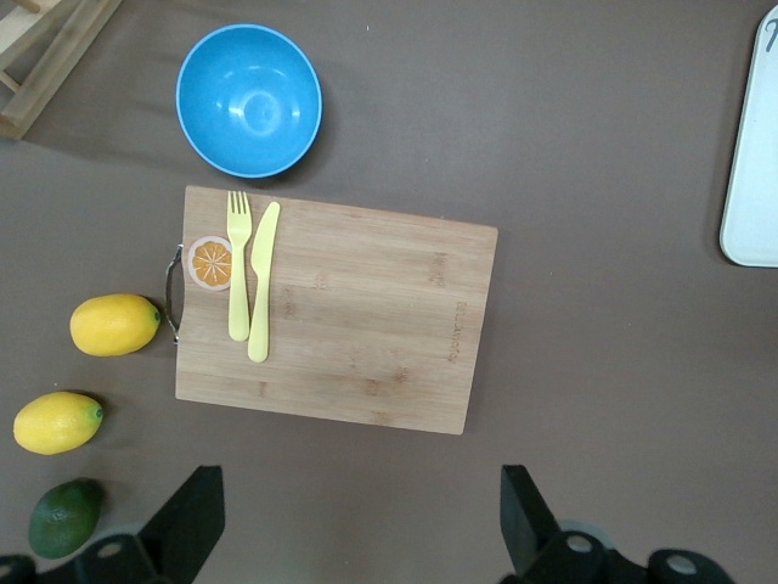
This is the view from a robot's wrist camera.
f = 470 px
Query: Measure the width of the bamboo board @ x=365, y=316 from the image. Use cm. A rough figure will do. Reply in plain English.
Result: The bamboo board @ x=365, y=316 has a width of 32 centimeters.
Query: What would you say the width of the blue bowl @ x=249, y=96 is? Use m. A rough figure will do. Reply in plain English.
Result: The true width of the blue bowl @ x=249, y=96 is 0.13 meters.
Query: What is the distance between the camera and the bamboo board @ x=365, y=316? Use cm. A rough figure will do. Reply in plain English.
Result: The bamboo board @ x=365, y=316 sits 51 centimeters from the camera.
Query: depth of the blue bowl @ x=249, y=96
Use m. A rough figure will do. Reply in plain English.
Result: The depth of the blue bowl @ x=249, y=96 is 0.47 meters.
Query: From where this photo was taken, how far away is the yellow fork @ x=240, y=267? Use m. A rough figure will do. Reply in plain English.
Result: The z-distance from the camera to the yellow fork @ x=240, y=267 is 0.50 meters.
